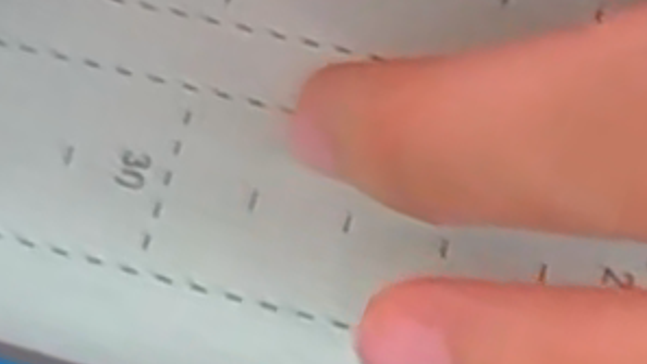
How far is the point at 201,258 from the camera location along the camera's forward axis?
132 millimetres

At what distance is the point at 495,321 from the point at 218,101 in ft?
0.160

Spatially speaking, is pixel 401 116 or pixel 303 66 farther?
pixel 303 66

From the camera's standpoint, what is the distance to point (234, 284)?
0.131 m

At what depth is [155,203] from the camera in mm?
134

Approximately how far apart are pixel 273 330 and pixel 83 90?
3.4cm

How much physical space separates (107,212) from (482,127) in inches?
1.88

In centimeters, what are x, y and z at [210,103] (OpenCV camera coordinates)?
(-1.2, -0.8, 13.9)

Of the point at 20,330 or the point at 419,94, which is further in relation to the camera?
the point at 20,330

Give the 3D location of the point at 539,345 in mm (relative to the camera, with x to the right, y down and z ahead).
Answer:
(16, 12, 99)

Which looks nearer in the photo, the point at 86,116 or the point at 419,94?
the point at 419,94

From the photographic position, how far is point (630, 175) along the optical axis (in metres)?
0.093

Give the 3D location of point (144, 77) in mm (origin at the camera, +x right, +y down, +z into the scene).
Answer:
(-19, -11, 140)

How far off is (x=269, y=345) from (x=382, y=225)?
0.017m

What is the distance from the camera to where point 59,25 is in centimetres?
14.3

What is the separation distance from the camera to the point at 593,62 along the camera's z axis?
0.311 feet

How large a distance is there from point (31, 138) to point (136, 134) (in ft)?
0.037

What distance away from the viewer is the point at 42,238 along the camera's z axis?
0.432ft

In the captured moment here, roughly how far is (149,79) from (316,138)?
26mm

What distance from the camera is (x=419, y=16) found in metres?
0.145

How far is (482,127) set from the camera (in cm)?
10.1
